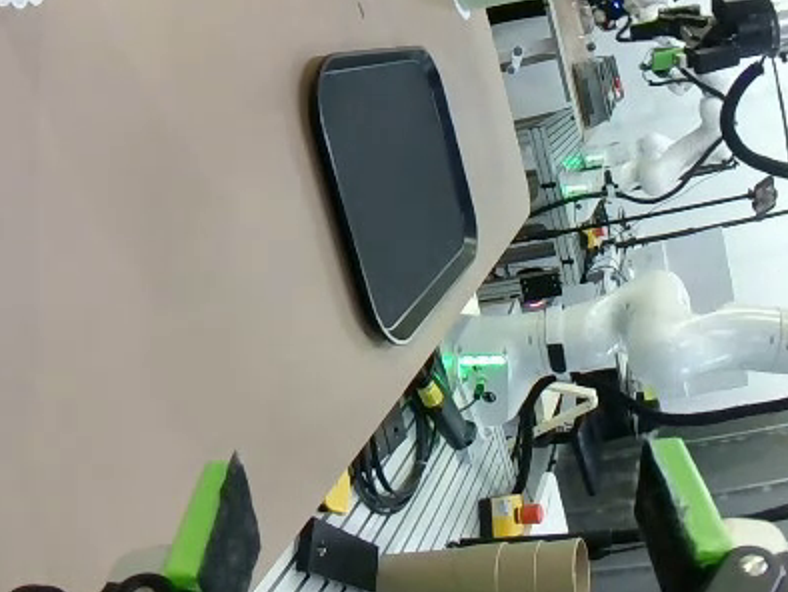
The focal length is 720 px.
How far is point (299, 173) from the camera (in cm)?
54.0
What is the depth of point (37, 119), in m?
0.305
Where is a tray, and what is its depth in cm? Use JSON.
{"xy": [383, 117], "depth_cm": 70.5}
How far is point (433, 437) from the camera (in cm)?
102.8
